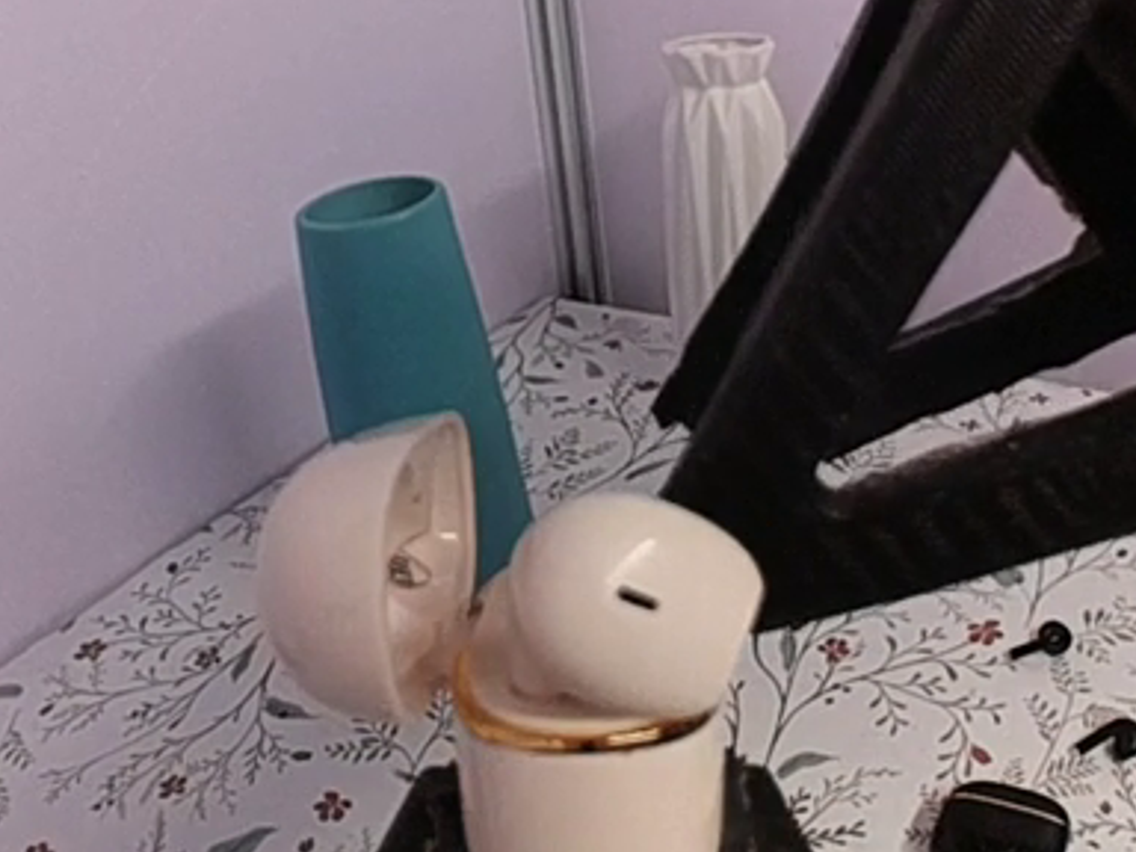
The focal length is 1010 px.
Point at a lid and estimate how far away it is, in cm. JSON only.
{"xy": [368, 542], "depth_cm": 7.3}
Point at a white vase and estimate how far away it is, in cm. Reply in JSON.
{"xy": [723, 134], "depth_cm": 59.4}
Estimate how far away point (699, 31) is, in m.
0.757
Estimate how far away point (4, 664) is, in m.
0.483
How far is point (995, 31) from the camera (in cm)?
6.5
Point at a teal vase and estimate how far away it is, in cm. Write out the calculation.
Position in the image: (400, 335)
Opposite edges: (322, 407), (491, 364)
Span in pixels = √((491 - 322)² + (407 - 364)²) = 174 px
Physical span ≈ 8.4 cm
Depth = focal length × physical span / span in pixels = 1010 × 8.4 / 174 = 48.8 cm
